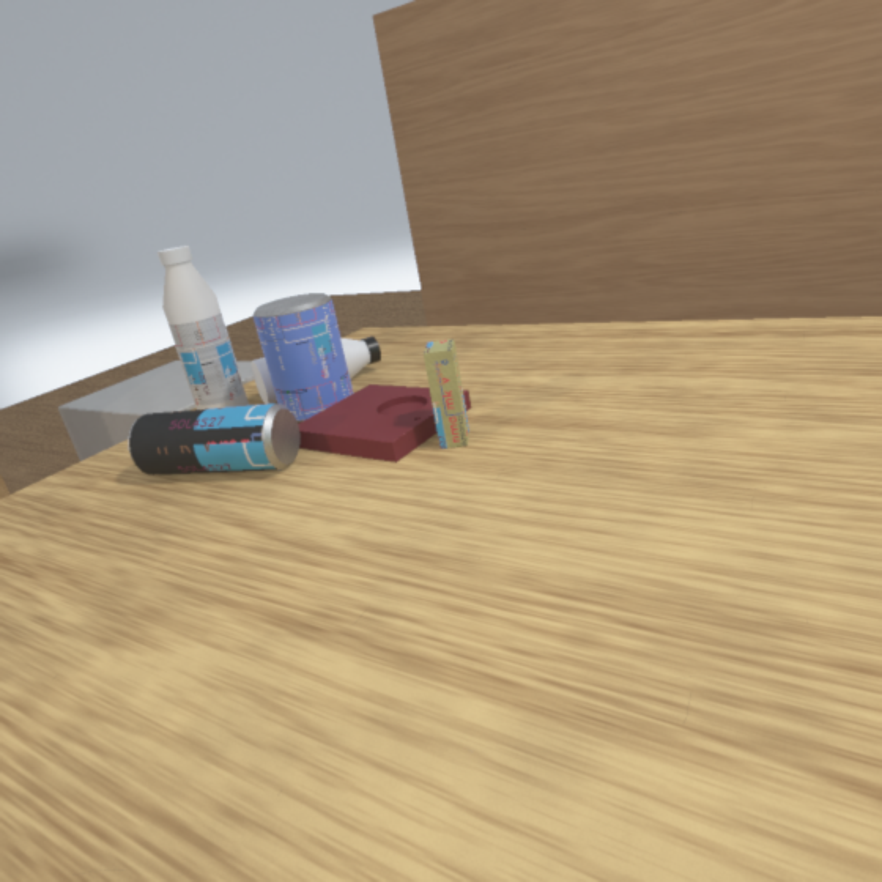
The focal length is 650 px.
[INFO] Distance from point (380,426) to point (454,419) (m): 0.07
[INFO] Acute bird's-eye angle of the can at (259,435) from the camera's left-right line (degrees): 14
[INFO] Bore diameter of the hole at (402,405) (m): 0.05
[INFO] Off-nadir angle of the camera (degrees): 67
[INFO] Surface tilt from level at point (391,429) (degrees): 0
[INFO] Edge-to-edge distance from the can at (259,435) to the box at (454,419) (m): 0.12
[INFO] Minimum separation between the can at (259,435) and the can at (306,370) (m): 0.06
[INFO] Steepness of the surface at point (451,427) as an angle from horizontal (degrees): 90
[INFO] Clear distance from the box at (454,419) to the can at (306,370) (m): 0.13
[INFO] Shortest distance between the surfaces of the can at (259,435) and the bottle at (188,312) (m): 0.10
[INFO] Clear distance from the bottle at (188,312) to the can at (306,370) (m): 0.06
